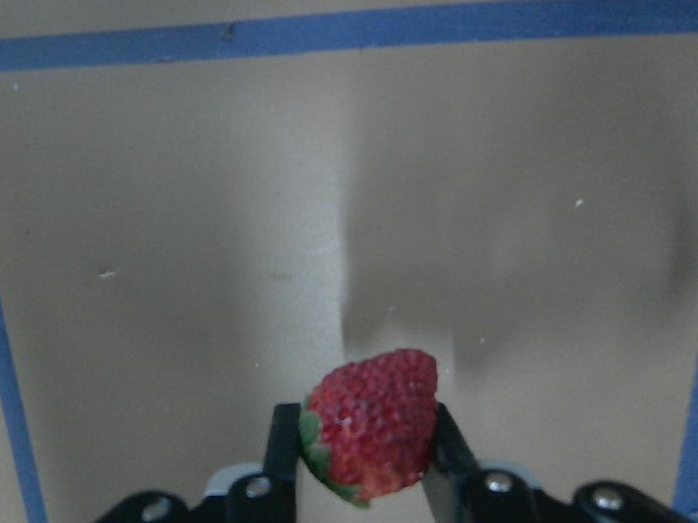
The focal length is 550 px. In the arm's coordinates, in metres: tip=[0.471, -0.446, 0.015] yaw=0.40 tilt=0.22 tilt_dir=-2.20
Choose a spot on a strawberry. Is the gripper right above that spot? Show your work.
Strawberry: pixel (374, 418)
Spot straight below the gripper: (360, 438)
Gap right in the image ≈ 0.006 m
Gap up in the image ≈ 0.020 m
Image right, in the arm's axes = (cos(yaw), sin(yaw)) = (cos(0.40), sin(0.40)) = (0.921, 0.389)
Image up, in the arm's axes = (-sin(yaw), cos(yaw)) = (-0.389, 0.921)
Move = gap right × image right + gap up × image up = 0.006 × (0.921, 0.389) + 0.020 × (-0.389, 0.921) = (-0.002, 0.021) m
New position = tip + move = (0.471, -0.446) + (-0.002, 0.021) = (0.469, -0.425) m
Distance to move = √((-0.002)² + 0.021²) = 0.021 m
Lined up (within 0.02 m)? 0.021 ≥ 0.02, so no
